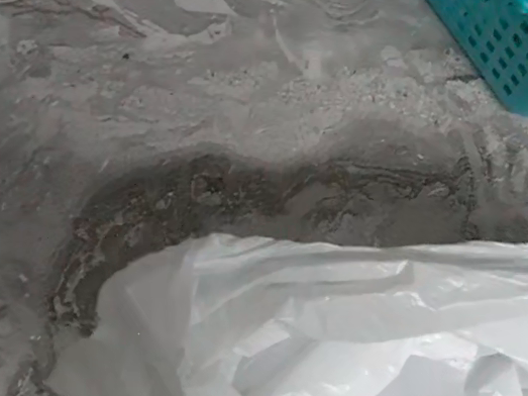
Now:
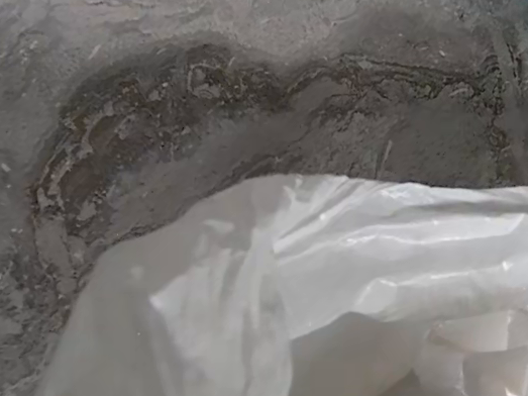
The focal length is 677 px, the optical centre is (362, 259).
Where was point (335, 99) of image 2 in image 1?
[326, 202]
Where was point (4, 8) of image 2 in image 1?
[18, 126]
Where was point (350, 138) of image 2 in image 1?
[341, 238]
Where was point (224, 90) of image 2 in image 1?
[225, 197]
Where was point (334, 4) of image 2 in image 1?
[322, 114]
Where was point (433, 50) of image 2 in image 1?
[412, 153]
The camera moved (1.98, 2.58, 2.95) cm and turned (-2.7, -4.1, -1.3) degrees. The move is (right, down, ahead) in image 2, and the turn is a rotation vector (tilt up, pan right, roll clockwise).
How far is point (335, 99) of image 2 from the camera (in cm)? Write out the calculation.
Match in image 1: (326, 202)
Lens distortion: small, but non-square pixels can throw off triangulation
Depth ~ 31.4 cm
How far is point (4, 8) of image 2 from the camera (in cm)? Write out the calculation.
Match in image 1: (18, 126)
Lens distortion: small, but non-square pixels can throw off triangulation
Depth ~ 29.4 cm
